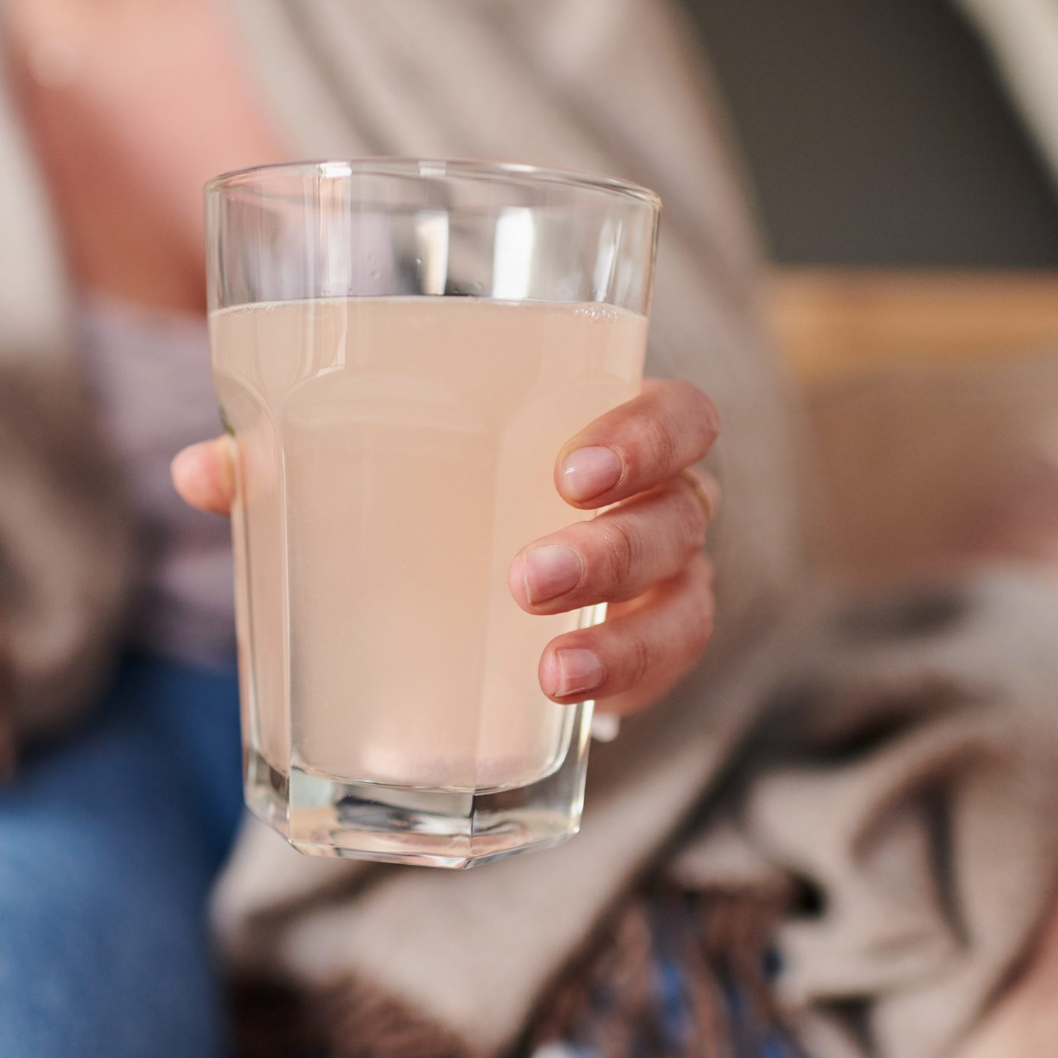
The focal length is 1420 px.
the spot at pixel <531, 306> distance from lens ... 26.5 centimeters.
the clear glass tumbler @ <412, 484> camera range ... 27.3 centimeters.
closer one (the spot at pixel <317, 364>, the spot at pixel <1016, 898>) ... The spot at pixel <317, 364>.
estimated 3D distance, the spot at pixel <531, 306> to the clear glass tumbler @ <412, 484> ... 4.0 centimeters.
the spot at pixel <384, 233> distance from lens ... 26.6 centimeters.
